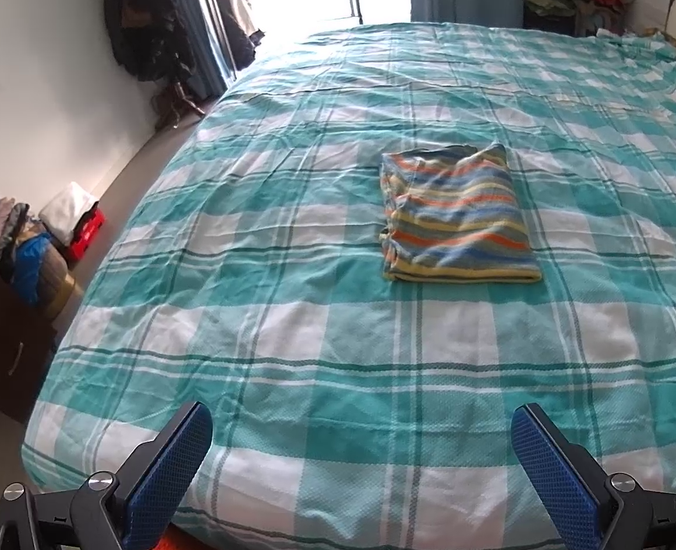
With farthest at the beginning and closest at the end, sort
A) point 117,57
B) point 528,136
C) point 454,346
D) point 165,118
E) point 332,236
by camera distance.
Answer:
point 165,118, point 117,57, point 528,136, point 332,236, point 454,346

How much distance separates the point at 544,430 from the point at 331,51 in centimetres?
128.6

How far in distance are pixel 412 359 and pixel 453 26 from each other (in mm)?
1526

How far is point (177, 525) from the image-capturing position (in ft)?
0.862

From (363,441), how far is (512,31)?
1676 millimetres

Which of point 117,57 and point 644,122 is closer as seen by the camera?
point 644,122

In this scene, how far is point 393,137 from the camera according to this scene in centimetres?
59.2

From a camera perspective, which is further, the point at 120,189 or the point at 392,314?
the point at 120,189

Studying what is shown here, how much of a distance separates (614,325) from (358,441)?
0.981 feet

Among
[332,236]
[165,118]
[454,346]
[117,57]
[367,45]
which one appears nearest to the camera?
[454,346]

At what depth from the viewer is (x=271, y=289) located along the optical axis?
1.376ft

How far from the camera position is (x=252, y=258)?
462 mm

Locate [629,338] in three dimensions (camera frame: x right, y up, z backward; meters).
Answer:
(0.313, -0.063, -0.289)

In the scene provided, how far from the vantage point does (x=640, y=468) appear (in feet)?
0.661

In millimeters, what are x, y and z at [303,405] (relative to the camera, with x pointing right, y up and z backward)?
(-32, -117, -310)

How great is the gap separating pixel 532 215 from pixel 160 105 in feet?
8.254

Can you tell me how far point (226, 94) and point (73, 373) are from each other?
89.8cm

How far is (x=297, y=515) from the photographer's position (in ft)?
0.790

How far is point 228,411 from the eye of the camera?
319 mm

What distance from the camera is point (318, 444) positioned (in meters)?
0.282

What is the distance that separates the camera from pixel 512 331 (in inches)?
12.59

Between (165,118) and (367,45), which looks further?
(165,118)

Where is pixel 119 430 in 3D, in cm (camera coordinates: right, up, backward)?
(-24.5, -16.4, -31.6)
